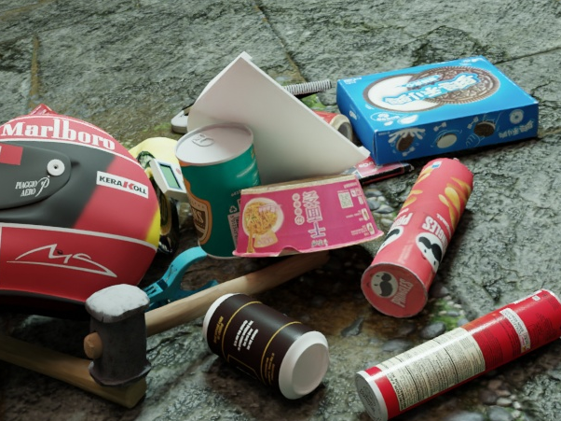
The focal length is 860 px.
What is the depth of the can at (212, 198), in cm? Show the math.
Edges: (200, 128), (233, 255)
True span parallel to the image plane ≈ 16.8 cm
Span in the image = √((233 − 200)² + (255 − 128)²) = 131 px
Distance from the camera = focal length × true span ÷ span in the image = 860 × 16.8 ÷ 131 = 110.3 cm
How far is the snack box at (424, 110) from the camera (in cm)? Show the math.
Edges: (354, 131), (535, 99)
True span parallel to the image plane ≈ 26.9 cm
Span in the image = √((535 − 354)² + (131 − 99)²) = 184 px
Distance from the camera = focal length × true span ÷ span in the image = 860 × 26.9 ÷ 184 = 125.7 cm
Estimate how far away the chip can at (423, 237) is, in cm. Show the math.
Edges: (448, 158), (383, 314)
True span parallel to the image plane ≈ 19.7 cm
Span in the image = √((448 − 383)² + (314 − 158)²) = 169 px
Distance from the camera = focal length × true span ÷ span in the image = 860 × 19.7 ÷ 169 = 100.2 cm
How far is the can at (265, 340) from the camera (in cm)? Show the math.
Edges: (208, 308), (324, 377)
True span parallel to the image plane ≈ 13.9 cm
Span in the image = √((324 − 208)² + (377 − 308)²) = 135 px
Distance from the camera = focal length × true span ÷ span in the image = 860 × 13.9 ÷ 135 = 88.5 cm
